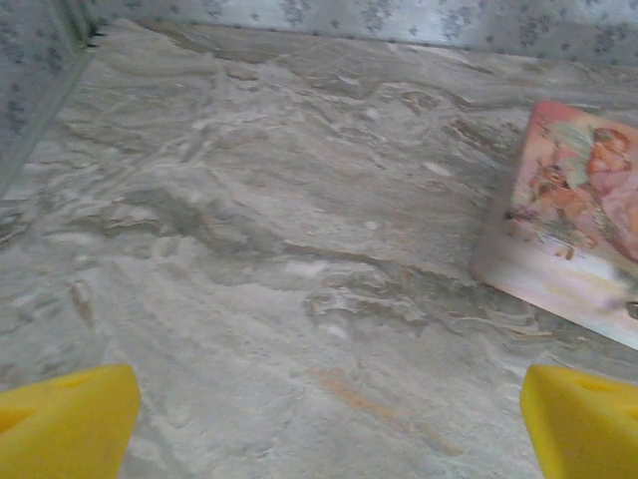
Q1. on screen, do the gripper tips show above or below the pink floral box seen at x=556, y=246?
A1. Below

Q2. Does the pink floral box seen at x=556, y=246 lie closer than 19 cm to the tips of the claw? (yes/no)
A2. No

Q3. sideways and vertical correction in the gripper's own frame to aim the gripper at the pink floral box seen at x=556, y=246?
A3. Right: 16.8 cm, down: 5.6 cm

